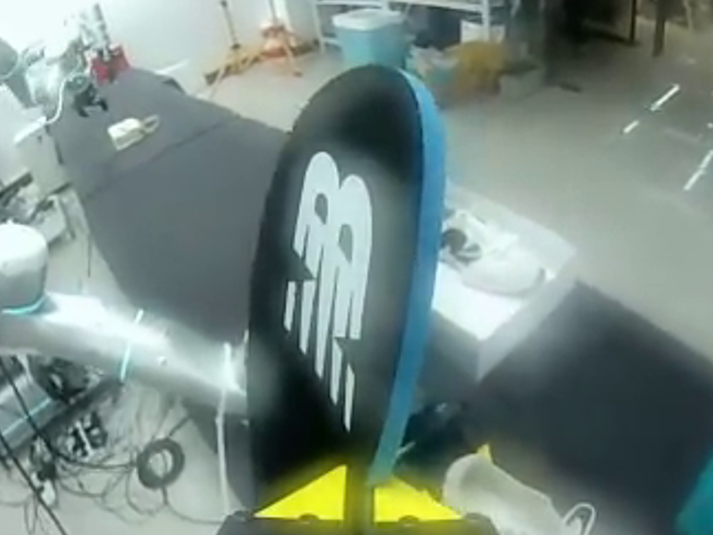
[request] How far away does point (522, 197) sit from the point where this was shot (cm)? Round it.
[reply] 235 centimeters
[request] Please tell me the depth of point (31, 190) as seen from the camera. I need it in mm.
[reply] 3399 millimeters
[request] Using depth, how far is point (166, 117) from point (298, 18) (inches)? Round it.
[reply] 138 inches
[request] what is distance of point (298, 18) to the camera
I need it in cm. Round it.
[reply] 467 centimeters
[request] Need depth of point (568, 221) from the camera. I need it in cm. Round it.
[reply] 215 centimeters
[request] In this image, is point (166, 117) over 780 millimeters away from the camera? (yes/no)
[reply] yes
